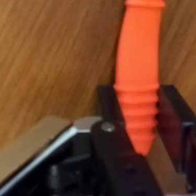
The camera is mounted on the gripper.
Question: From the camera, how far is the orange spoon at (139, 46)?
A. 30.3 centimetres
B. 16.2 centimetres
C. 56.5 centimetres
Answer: B

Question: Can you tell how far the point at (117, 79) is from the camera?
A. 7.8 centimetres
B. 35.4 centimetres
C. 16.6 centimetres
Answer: C

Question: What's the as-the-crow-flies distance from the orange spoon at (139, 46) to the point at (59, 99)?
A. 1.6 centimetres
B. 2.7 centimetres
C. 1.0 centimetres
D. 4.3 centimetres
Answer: D

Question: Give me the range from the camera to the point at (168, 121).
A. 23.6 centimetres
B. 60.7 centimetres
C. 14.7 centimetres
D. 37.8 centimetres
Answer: C

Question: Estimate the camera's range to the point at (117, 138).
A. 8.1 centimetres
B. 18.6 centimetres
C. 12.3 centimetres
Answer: C

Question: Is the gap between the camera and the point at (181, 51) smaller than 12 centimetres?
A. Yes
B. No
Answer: B

